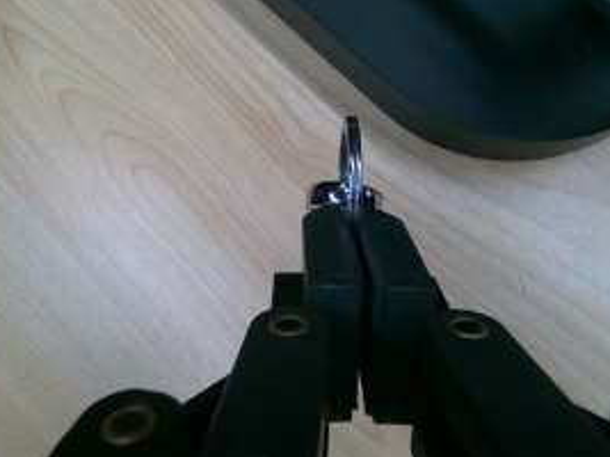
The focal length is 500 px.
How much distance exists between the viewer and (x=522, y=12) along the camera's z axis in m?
0.208

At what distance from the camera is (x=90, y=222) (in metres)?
0.216

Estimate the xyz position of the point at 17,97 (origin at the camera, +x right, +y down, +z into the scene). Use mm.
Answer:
(-133, -61, 228)

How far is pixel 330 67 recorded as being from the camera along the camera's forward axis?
215 millimetres

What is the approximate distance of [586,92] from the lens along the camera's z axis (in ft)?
0.661

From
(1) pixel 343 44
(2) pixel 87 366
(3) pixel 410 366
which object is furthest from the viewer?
(2) pixel 87 366

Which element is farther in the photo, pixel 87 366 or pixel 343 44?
pixel 87 366

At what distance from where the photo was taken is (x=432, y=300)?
77 millimetres

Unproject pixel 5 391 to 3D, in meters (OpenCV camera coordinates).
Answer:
(-0.127, 0.070, 0.210)

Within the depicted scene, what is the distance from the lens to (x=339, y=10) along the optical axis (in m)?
0.217

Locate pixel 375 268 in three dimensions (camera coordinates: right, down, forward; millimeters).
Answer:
(12, 7, 83)

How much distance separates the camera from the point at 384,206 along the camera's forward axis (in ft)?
0.672

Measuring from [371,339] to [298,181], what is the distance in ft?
0.444

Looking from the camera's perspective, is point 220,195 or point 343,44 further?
point 220,195

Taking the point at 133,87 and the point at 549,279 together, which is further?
the point at 133,87

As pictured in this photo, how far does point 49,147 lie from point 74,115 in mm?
18

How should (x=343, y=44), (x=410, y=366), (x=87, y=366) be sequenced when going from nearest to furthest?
(x=410, y=366) → (x=343, y=44) → (x=87, y=366)

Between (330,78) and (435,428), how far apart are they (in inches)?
6.79

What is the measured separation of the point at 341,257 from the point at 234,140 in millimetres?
141

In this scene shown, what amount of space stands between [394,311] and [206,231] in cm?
14.5

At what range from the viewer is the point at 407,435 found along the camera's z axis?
19.2 centimetres

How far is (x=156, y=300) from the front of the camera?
0.685ft

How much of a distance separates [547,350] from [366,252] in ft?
0.448
